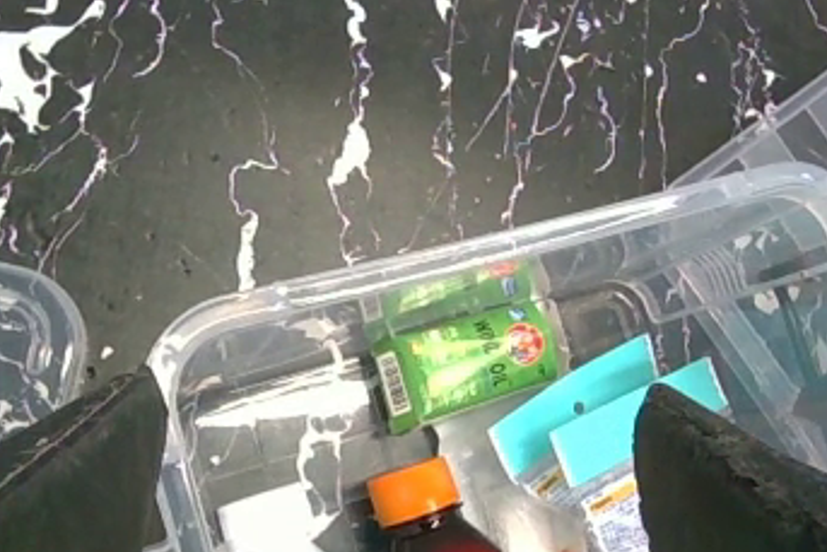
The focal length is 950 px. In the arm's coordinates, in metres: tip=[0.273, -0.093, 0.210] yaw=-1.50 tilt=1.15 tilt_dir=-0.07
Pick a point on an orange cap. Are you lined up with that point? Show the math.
Orange cap: at (403, 495)
Spot straight below the gripper: (238, 477)
Error right in the picture ≈ 0.051 m
Error up in the picture ≈ -0.007 m
Picture right, in the arm's axes = (cos(yaw), sin(yaw)) = (cos(-1.50), sin(-1.50)) = (0.071, -0.997)
Picture up, in the arm's axes = (-sin(yaw), cos(yaw)) = (0.997, 0.071)
Move = error right × picture right + error up × picture up = 0.051 × (0.071, -0.997) + (-0.007) × (0.997, 0.071) = (-0.003, -0.051) m
Goal = tip + move = (0.273, -0.093) + (-0.003, -0.051) = (0.270, -0.144) m
Distance to move = √((-0.003)² + (-0.051)²) = 0.051 m
Lined up (within 0.02 m)? 0.051 ≥ 0.02, so no
